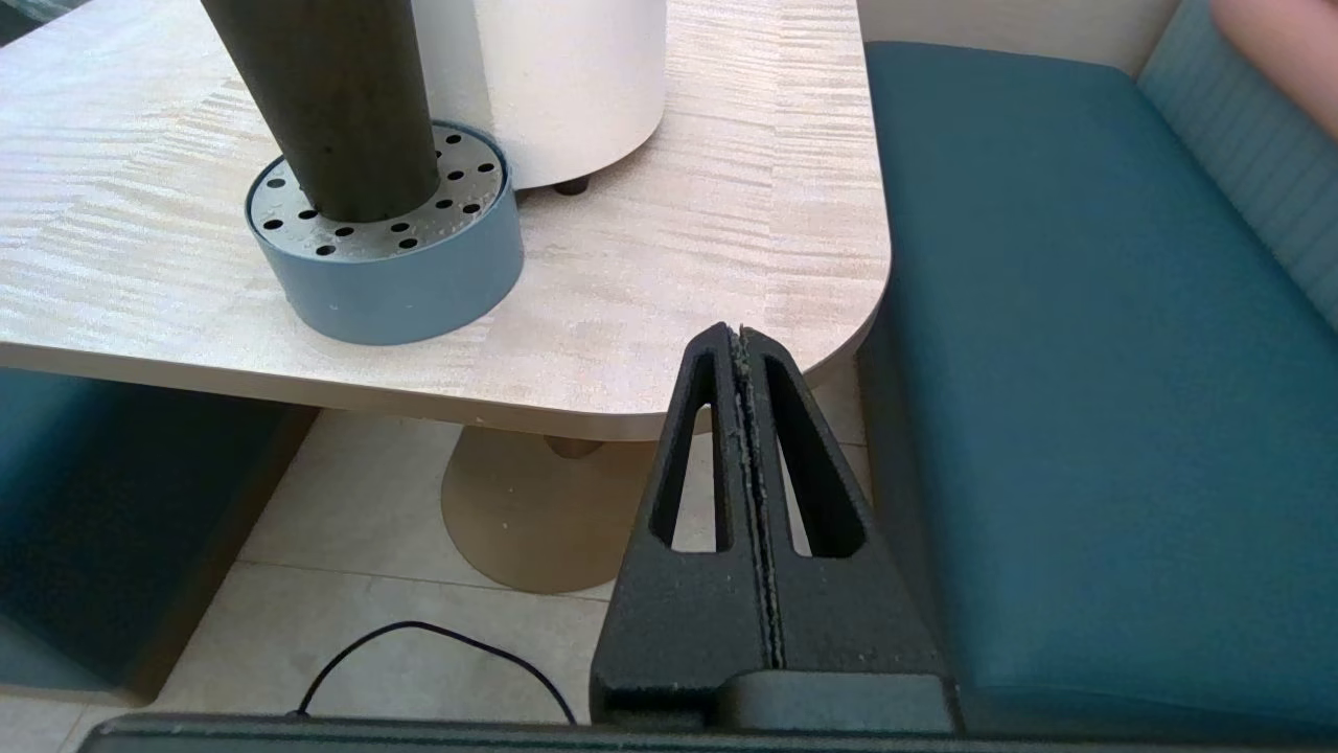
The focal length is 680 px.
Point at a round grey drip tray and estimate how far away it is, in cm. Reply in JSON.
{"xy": [392, 280], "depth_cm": 29.4}
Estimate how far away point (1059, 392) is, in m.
0.717
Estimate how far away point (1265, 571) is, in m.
0.591
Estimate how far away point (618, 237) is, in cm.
38.0
